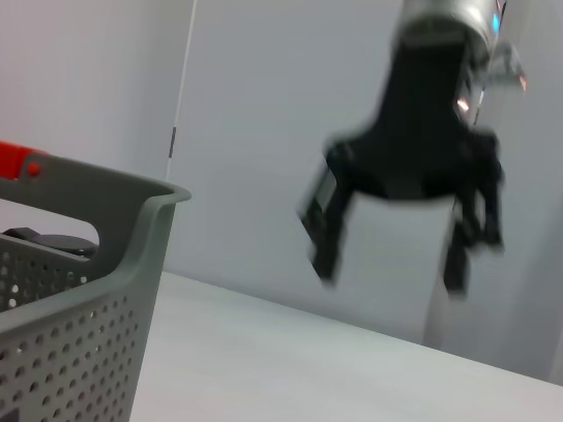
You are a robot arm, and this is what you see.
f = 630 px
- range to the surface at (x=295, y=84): 32.6 in.
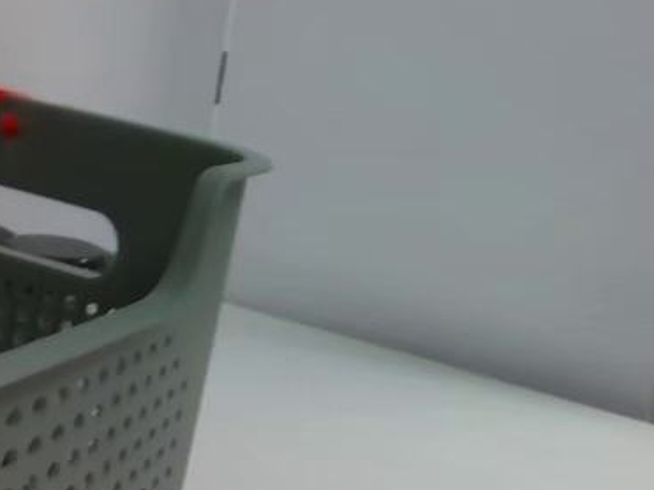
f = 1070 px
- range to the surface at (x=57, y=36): 26.1 in.
